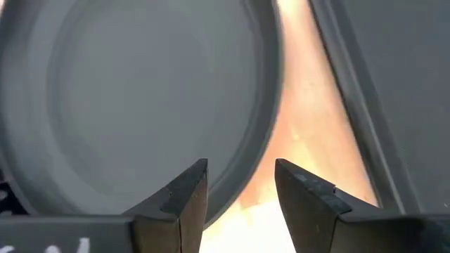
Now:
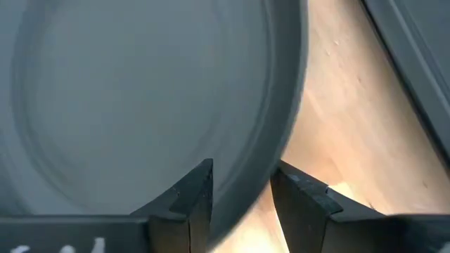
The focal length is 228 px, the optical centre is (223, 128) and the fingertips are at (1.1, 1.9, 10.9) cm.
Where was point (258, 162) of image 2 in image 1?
[244, 166]
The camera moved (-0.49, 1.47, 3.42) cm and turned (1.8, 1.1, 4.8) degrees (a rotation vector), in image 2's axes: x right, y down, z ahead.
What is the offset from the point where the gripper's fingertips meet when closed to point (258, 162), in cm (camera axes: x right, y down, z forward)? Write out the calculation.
In image 1: (244, 166)
Lens distortion: small
With the camera's turn undone = (244, 166) rotated by (-1.8, -1.1, -4.8) degrees = (243, 172)
Disparity in x = 243 - 258 = -15 px
Pixels from centre = 243 - 223 = 20 px
Depth = (focal length * move right - pixels from centre * move ahead) / disparity = (228 * (-0.49) - 20 * 3.42) / (-15) = (-111.72 - 68.4) / (-15) = -180.12 / (-15) = 12.0 cm
Right of the camera = (x - centre x) * depth / focal length = (258 - 223) * 12.0 / 228 = 1.8 cm
Down from the camera = (y - centre y) * depth / focal length = (162 - 128) * 12.0 / 228 = 1.8 cm
Offset = (right, down, depth) - fingertips = (1.8, 1.8, 12.0) - (1.1, 1.9, 10.9) = (0.7, -0.1, 1.1) cm
Between the fingers? maybe
